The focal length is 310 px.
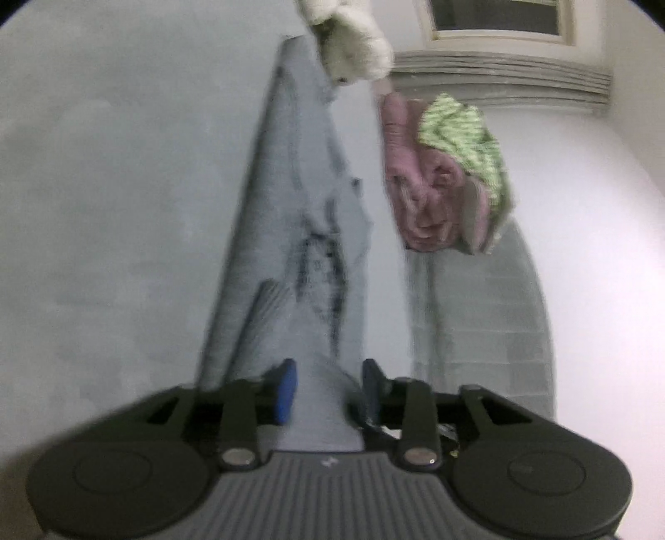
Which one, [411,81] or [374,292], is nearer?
[374,292]

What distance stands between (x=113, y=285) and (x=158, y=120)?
3.31 inches

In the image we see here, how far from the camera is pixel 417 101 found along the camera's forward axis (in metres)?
1.16

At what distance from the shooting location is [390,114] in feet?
3.69

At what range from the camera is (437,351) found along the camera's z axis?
3.581 ft

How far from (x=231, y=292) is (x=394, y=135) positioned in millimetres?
1107

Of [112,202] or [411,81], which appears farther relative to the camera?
[411,81]

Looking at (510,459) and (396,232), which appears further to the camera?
(396,232)

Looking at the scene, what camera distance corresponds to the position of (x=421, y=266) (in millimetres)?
1264

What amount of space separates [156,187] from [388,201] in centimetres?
98.3

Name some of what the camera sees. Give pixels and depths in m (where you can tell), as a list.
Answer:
- grey blanket [478, 324]: 1.131 m
- grey knit sweater [291, 233]

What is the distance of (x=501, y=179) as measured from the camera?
3.562 ft

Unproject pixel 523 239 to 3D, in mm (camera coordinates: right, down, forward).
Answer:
(978, -274, 1341)

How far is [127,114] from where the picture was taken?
0.10 meters

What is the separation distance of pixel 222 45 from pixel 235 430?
24.0 cm

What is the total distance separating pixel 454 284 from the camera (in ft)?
3.99

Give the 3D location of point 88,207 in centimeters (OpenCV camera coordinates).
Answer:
(-9.0, -3.3, 8.8)

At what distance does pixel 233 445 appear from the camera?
6.4 cm
